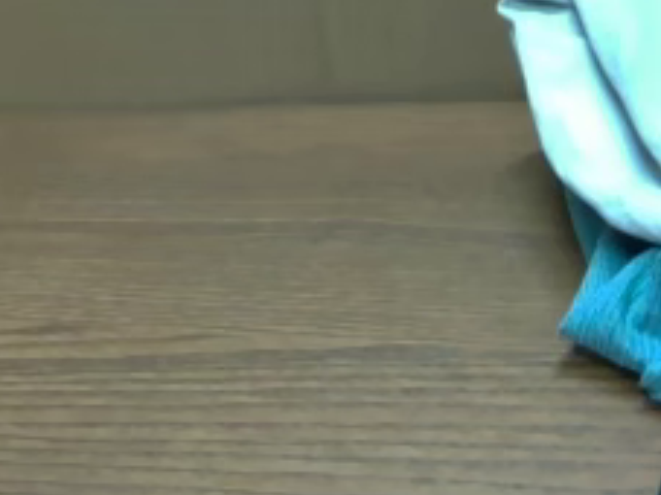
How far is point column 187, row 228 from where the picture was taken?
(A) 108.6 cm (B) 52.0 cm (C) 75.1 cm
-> B
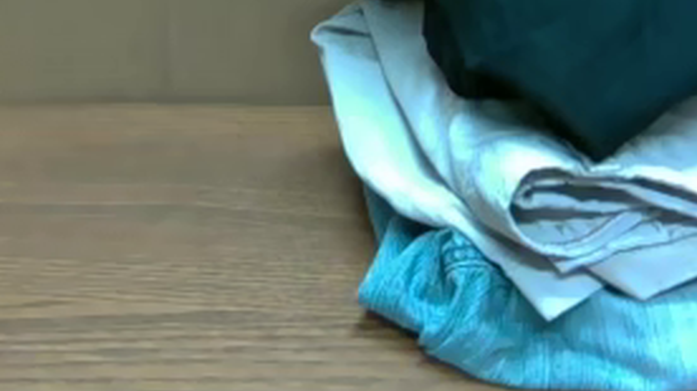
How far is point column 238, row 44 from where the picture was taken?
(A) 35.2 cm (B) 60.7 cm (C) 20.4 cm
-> B
